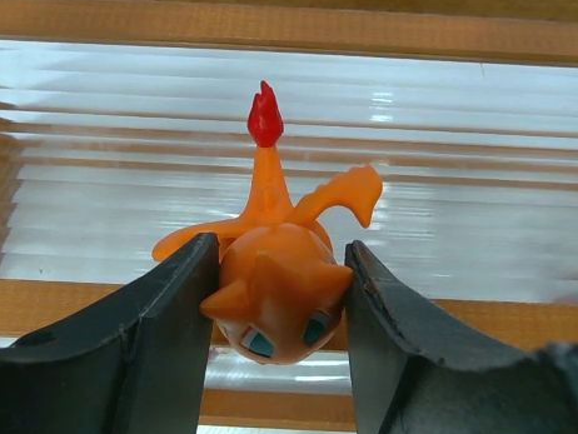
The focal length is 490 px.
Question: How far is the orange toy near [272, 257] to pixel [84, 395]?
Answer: It comes to 0.07 m.

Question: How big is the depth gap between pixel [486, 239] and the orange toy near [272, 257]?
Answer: Close to 0.21 m.

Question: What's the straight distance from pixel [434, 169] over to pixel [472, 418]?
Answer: It's about 0.32 m.

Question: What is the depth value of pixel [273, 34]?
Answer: 0.21 m.

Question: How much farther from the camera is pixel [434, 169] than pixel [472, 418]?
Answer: By about 0.30 m.

